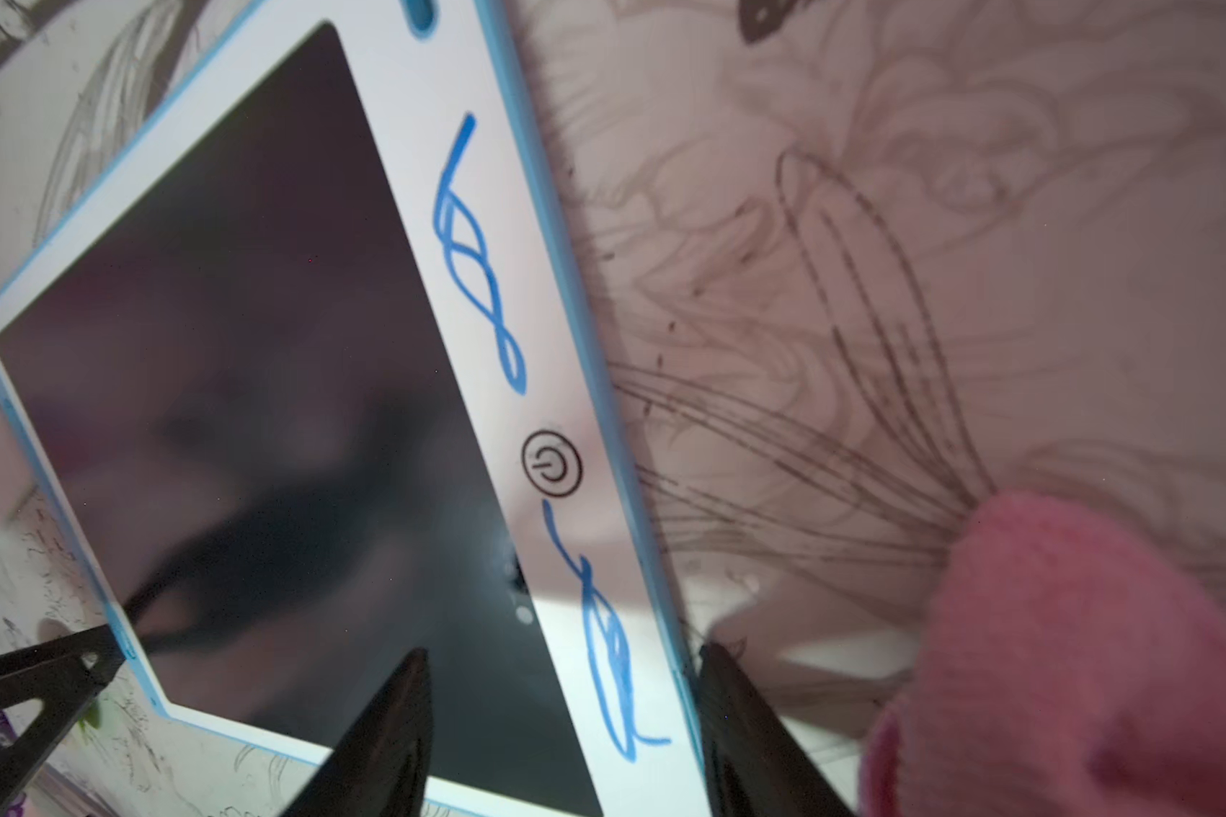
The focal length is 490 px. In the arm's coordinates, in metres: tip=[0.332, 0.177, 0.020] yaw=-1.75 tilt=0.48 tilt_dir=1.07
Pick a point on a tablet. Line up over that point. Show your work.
Tablet: at (287, 351)
Going straight down, the gripper lands at: (588, 639)
Gap right in the image ≈ -0.079 m
Gap up in the image ≈ 0.052 m
Image right, in the arm's axes = (cos(yaw), sin(yaw)) = (cos(-1.75), sin(-1.75)) = (-0.178, -0.984)
Image up, in the arm's axes = (-sin(yaw), cos(yaw)) = (0.984, -0.178)
Move = gap right · image right + gap up · image up = -0.079 · (-0.178, -0.984) + 0.052 · (0.984, -0.178) = (0.065, 0.068) m
Target = tip + move = (0.332, 0.177) + (0.065, 0.068) = (0.397, 0.245) m
Distance to move = √(0.065² + 0.068²) = 0.094 m
Already lined up (within 0.02 m)? 0.094 ≥ 0.02, so no
